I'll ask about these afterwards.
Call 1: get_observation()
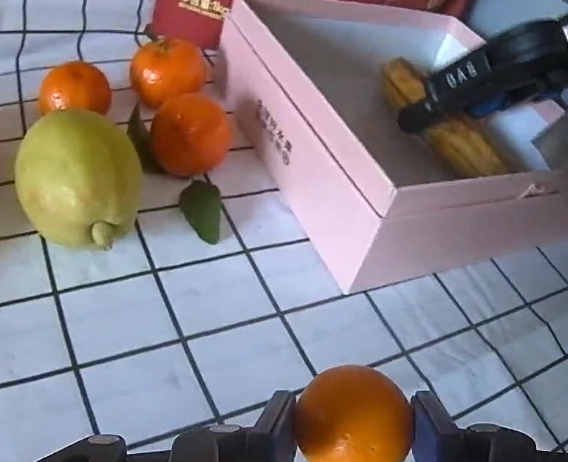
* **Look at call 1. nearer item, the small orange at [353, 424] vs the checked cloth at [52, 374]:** The small orange
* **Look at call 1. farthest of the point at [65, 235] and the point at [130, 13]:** The point at [130, 13]
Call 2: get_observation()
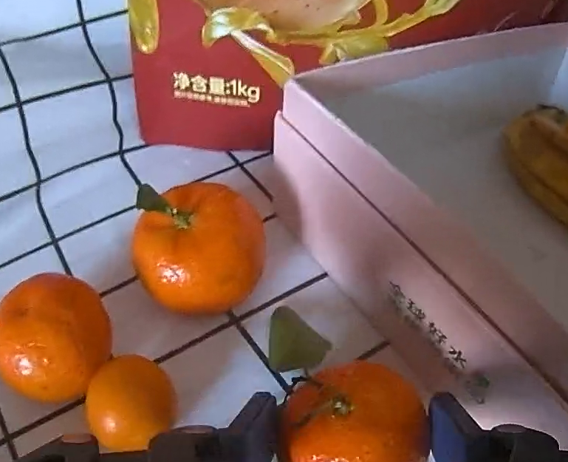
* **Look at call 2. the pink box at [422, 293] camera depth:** 16 cm
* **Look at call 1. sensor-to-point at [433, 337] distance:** 26 cm
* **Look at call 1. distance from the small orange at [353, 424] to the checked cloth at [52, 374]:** 13 cm
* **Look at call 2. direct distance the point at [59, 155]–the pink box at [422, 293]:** 17 cm
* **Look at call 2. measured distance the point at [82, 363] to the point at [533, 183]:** 21 cm
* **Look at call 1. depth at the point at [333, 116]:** 26 cm
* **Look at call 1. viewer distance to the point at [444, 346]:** 26 cm
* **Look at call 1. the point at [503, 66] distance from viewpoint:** 25 cm
